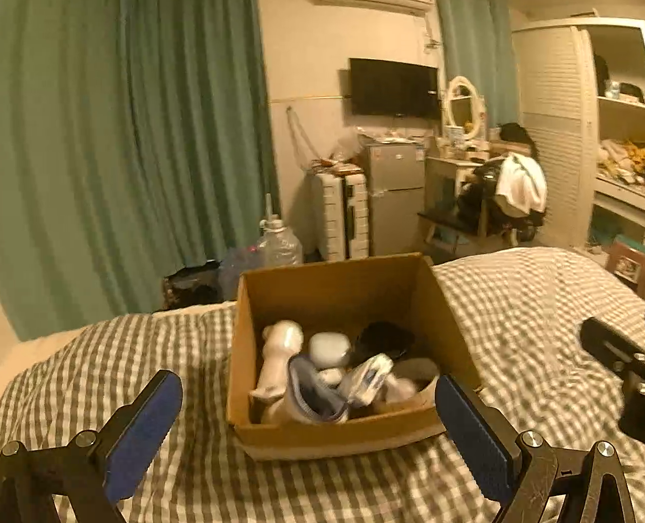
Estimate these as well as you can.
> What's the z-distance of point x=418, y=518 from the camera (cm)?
19 cm.
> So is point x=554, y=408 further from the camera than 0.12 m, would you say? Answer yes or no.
Yes.
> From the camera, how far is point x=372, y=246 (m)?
2.03 m.
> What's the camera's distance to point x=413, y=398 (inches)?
10 in.
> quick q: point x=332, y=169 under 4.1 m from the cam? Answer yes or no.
Yes.
